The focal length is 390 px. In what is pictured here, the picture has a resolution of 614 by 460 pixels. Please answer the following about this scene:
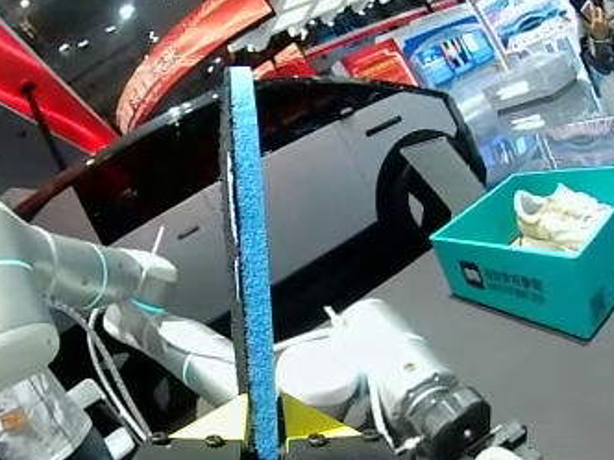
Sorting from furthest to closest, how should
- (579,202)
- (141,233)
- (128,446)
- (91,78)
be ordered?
(91,78)
(141,233)
(128,446)
(579,202)

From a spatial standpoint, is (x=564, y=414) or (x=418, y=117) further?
(x=418, y=117)

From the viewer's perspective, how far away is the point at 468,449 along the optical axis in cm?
32.4

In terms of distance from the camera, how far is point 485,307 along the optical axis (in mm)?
688

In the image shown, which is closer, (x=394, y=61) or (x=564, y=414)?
(x=564, y=414)

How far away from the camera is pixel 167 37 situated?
5.385m

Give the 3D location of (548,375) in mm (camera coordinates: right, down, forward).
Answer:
(342, 193, 443)

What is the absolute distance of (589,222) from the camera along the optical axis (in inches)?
22.41

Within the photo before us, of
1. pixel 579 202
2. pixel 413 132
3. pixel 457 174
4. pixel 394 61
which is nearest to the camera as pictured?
pixel 579 202

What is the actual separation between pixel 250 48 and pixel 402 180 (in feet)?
14.945

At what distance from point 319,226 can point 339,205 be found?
21.1 cm

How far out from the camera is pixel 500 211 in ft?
2.680

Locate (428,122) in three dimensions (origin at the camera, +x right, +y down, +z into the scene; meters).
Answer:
(0.989, -0.871, 3.000)

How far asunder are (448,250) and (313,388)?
0.420 meters

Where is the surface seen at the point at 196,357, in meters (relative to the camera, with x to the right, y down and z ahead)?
(-0.160, 0.188, 0.541)

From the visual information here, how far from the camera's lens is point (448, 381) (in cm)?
40.8

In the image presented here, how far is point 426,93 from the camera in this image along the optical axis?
2987 millimetres

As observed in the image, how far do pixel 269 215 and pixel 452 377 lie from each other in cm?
233.5

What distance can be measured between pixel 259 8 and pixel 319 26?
4.718 ft

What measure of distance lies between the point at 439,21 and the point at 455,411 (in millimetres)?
7611

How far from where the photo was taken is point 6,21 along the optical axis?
363.5 centimetres

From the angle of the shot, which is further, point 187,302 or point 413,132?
point 413,132

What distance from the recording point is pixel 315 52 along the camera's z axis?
6494 mm
